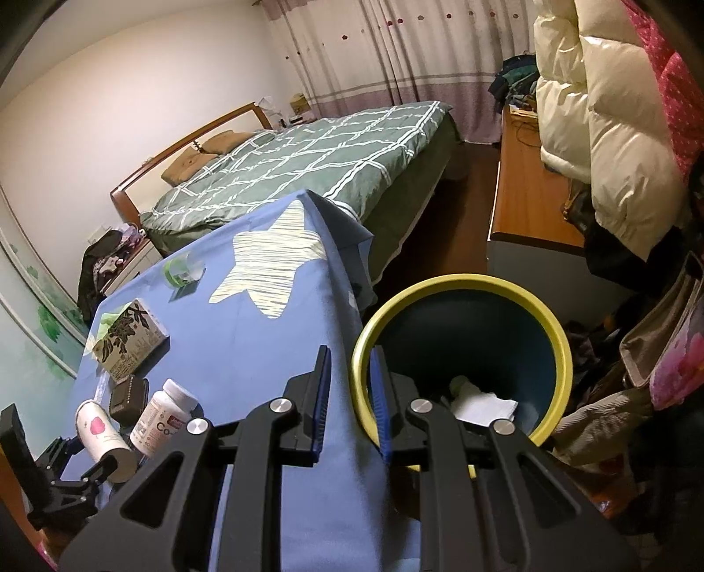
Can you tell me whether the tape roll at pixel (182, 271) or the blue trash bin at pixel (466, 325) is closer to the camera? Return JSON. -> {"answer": "blue trash bin"}
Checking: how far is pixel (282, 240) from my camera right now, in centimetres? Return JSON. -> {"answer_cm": 40.8}
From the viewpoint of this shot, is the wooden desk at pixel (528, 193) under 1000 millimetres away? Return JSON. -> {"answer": true}
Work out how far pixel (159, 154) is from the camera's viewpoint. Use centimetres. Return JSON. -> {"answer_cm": 185.2}
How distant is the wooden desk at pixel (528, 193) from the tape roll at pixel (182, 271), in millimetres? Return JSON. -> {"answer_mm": 840}
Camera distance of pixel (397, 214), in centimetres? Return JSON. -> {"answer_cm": 111.2}
